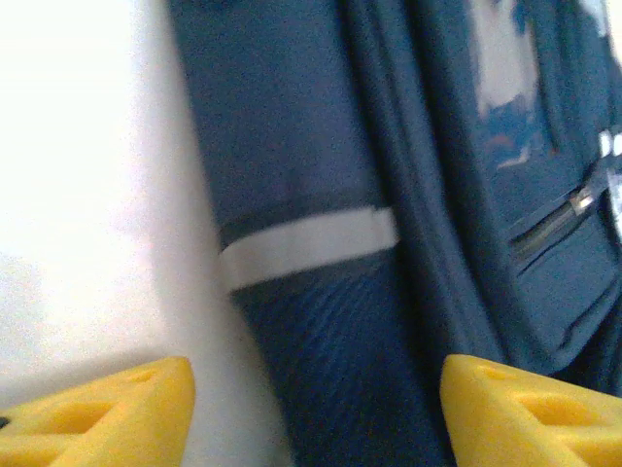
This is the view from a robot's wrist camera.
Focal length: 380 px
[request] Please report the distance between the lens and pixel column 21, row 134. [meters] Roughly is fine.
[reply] About 0.08 m.
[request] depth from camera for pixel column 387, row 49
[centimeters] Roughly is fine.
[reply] 10 cm from the camera.
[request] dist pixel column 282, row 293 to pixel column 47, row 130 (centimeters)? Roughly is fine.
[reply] Close to 7 cm.
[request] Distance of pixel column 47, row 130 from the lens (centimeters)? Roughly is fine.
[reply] The depth is 9 cm.
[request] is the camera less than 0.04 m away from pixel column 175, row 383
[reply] no
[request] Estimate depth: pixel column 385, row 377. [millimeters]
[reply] The depth is 95 mm.
